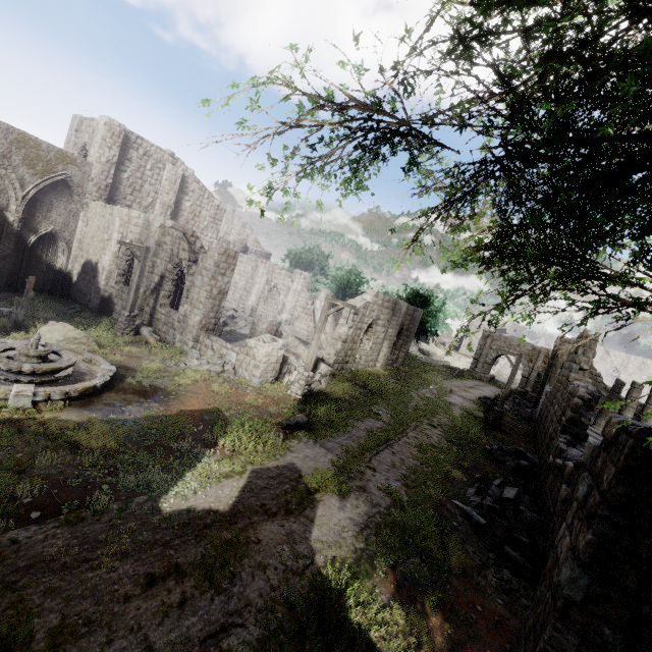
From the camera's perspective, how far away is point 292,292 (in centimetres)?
3117

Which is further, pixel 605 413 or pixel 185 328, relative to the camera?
pixel 605 413

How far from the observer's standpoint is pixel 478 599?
261 inches

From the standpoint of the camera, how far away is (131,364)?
1297cm

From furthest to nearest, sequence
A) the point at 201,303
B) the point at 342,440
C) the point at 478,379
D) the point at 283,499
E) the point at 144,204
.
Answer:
1. the point at 478,379
2. the point at 144,204
3. the point at 201,303
4. the point at 342,440
5. the point at 283,499

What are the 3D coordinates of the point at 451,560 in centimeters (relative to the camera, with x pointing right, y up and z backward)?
(279, -521, -723)

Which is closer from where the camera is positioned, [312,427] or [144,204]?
[312,427]

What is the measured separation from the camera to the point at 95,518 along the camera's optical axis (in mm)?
5738

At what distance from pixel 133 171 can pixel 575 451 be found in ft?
105

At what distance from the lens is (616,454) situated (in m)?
4.30

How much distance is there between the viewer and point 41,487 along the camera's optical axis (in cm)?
607

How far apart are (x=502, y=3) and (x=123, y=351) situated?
1608 cm

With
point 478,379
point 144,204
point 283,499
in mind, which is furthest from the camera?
point 478,379

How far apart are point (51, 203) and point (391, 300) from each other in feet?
81.2

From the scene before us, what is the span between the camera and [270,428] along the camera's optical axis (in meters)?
11.0

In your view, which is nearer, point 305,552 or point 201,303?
point 305,552

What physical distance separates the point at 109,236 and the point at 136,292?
7.69 metres

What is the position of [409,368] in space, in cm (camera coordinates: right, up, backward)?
(771, -393, -3027)

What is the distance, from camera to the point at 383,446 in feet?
40.1

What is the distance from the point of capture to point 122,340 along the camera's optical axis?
15.1 meters

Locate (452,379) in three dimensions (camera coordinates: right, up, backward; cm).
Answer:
(1294, -546, -3325)

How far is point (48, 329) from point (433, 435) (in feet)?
53.8

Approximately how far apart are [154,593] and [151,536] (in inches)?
41.0
